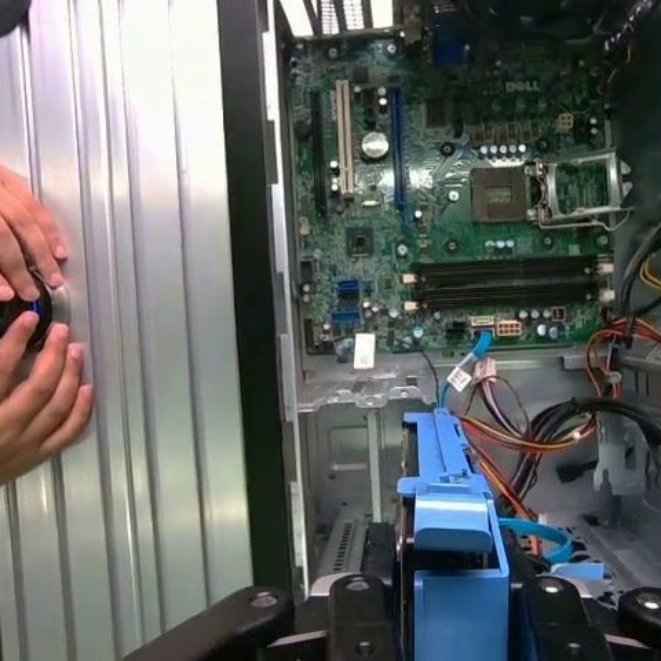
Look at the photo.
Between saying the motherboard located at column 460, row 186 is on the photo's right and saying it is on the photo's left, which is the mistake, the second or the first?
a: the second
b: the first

a

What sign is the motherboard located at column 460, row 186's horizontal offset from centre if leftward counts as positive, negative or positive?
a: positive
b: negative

b

